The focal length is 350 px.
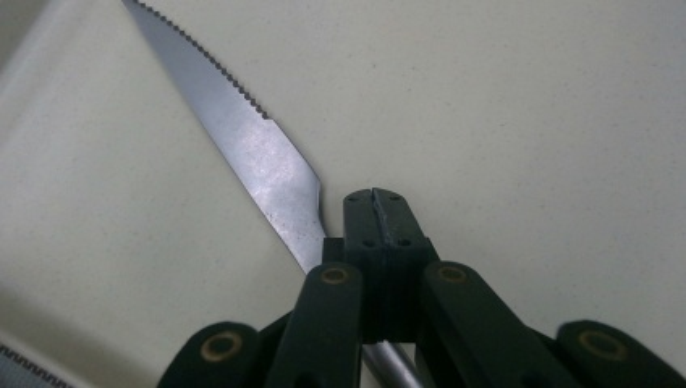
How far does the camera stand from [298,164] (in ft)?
0.389

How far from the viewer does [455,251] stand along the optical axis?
114 millimetres

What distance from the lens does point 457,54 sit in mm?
123

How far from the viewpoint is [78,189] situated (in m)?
0.120

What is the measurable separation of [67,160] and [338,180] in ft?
0.312

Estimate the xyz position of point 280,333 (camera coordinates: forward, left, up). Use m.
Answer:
(0.063, 0.011, -0.025)

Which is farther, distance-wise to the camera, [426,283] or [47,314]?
[47,314]

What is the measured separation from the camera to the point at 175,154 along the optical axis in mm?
121

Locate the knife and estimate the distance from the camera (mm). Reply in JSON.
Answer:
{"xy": [243, 138], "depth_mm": 120}

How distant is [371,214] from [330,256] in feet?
0.048

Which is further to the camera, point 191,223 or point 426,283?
point 191,223

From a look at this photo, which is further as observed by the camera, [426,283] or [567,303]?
[567,303]

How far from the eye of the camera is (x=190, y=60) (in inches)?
4.92

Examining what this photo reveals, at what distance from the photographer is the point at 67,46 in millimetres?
127

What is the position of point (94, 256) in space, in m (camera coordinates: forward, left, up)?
(0.115, 0.082, -0.021)

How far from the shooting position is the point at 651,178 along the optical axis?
4.58 inches

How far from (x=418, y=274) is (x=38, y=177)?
13.2 cm
